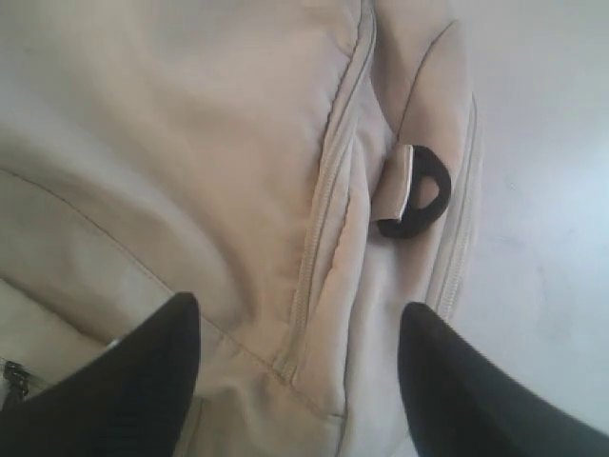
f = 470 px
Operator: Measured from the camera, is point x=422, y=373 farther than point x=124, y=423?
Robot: yes
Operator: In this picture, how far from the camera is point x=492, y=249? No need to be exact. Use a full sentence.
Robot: Point x=492, y=249 lies at roughly 37 cm from the camera.
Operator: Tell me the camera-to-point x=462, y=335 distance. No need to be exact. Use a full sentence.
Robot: The range from the camera to point x=462, y=335 is 35 cm.
